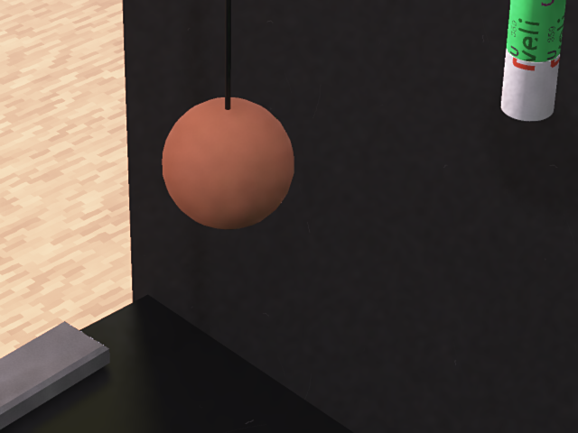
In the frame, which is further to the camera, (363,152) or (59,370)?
(59,370)

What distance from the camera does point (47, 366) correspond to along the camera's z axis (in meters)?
0.84

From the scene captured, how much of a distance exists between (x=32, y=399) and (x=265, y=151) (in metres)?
0.28

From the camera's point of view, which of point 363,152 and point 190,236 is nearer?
point 363,152

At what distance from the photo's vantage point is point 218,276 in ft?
2.81

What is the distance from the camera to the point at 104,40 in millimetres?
2427

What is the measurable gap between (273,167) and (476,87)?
0.12 meters

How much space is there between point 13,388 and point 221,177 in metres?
0.27

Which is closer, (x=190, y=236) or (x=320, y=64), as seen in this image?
(x=320, y=64)

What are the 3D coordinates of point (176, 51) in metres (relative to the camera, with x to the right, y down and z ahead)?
(-0.048, -0.071, 0.815)

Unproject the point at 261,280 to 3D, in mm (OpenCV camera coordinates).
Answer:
(-12, 28, 833)

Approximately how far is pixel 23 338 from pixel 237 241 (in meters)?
1.10

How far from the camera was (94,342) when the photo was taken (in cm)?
85.6

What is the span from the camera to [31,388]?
0.83 m

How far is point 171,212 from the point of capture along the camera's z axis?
866 mm

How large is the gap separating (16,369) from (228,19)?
30.6 centimetres

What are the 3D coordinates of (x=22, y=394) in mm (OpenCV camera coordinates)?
(-116, 78, 825)

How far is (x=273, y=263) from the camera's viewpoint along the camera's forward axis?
0.82 metres

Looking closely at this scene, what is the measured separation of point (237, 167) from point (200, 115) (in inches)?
0.87

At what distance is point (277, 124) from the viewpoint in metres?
0.61

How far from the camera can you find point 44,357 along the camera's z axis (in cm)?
84.6
